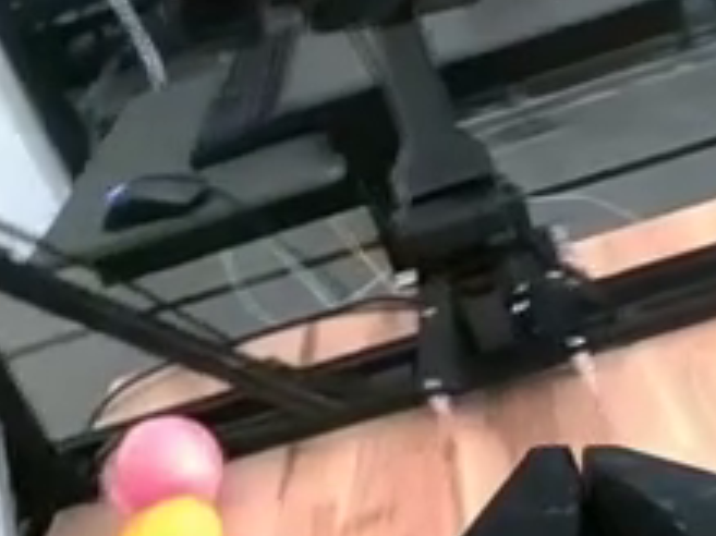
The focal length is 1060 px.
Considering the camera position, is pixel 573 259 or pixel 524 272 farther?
pixel 573 259

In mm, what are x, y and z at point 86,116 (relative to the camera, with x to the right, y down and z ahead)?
(-897, -509, 3723)

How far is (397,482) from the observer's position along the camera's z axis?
2.276 ft

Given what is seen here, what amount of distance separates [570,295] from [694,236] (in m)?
0.146

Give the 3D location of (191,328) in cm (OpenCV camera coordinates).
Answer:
(-11.5, 4.3, 77.0)

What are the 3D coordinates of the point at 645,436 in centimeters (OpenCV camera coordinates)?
(18.0, 10.5, 64.3)

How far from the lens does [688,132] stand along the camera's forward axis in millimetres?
3080

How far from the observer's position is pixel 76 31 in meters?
3.629

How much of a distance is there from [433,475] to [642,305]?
202 millimetres

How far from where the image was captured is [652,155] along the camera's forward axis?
3.031m

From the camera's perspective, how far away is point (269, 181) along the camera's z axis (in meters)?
1.126

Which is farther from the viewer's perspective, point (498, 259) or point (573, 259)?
point (573, 259)

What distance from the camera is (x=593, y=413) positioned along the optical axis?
68.1 centimetres

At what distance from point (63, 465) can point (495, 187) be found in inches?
14.91

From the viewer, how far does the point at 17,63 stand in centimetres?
366.3

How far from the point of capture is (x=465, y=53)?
1056 millimetres

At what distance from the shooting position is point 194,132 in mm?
1307

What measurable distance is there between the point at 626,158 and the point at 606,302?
240.8 cm

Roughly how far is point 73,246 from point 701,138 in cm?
233.1

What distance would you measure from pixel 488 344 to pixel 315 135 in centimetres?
50.4
